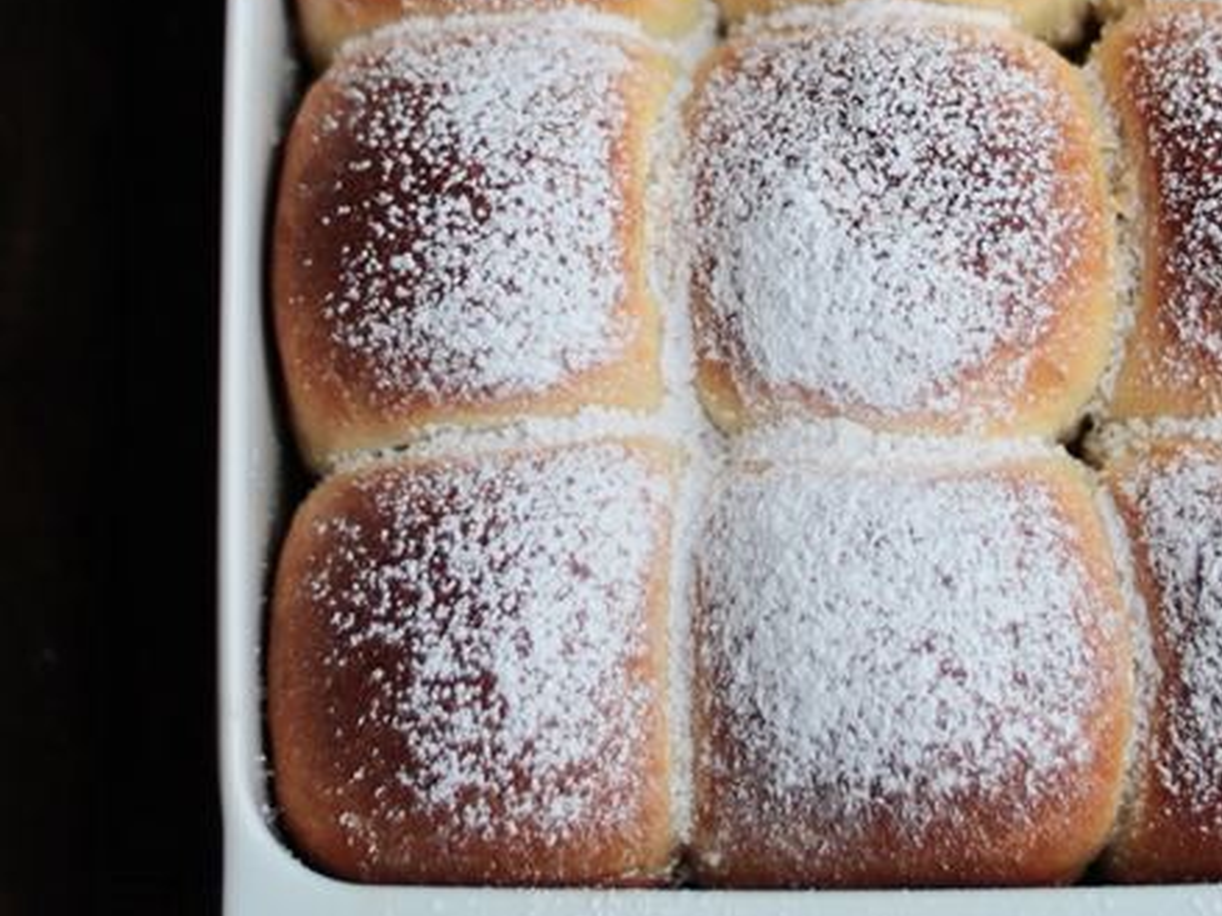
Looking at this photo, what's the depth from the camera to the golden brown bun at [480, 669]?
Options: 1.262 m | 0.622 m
0.622 m
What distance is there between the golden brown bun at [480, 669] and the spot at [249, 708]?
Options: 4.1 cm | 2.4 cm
4.1 cm
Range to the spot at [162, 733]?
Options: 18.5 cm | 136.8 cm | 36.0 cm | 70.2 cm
70.2 cm
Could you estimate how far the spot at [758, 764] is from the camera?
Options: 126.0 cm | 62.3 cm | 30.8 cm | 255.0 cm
62.3 cm
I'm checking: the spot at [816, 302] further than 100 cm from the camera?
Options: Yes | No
No
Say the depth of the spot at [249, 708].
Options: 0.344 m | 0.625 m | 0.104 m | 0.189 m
0.625 m
